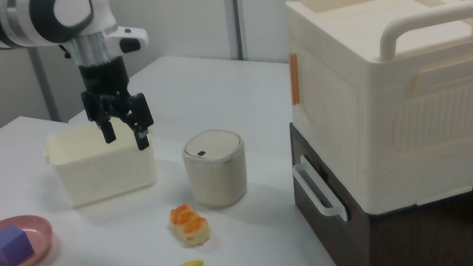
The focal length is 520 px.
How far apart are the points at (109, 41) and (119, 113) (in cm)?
12.4
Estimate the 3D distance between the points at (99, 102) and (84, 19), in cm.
18.7
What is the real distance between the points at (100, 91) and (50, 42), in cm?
13.8
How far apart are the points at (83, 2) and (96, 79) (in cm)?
13.5
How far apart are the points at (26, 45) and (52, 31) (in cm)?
6.5
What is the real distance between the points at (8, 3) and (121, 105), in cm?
24.0
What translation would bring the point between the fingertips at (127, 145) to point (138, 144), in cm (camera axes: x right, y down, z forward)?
2.8, 0.1, -4.3
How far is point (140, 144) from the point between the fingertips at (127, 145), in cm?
5.1
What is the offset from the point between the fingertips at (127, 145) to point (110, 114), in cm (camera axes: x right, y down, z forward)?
-2.4, -5.3, -3.8
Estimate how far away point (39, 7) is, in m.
0.72
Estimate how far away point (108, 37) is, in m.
0.83
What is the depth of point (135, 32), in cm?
85.5
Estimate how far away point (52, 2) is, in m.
0.72
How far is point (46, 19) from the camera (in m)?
0.72
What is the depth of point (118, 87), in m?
0.88
